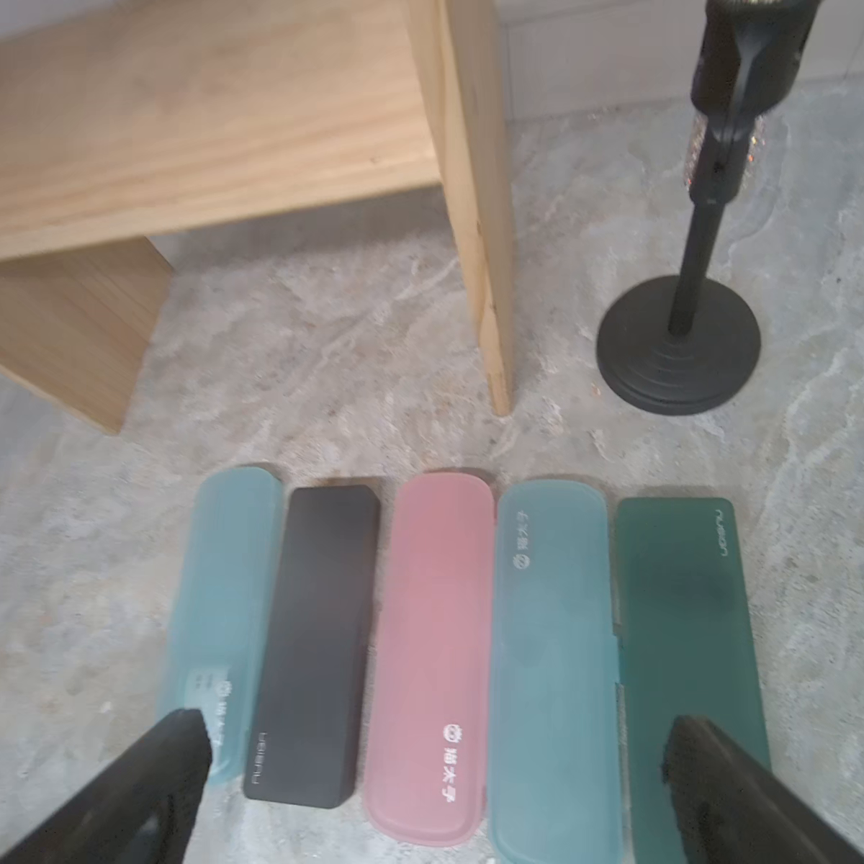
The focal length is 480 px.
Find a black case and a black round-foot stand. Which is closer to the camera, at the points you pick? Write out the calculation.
Black case: at (304, 739), depth: about 31.7 cm
Black round-foot stand: at (668, 373), depth: about 35.3 cm
Compare the depths: 31.7 < 35.3
Closer: black case
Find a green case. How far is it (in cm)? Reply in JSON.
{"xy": [687, 661], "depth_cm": 28.0}
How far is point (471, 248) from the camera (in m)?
0.244
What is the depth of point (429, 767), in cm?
29.7
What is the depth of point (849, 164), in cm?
40.1
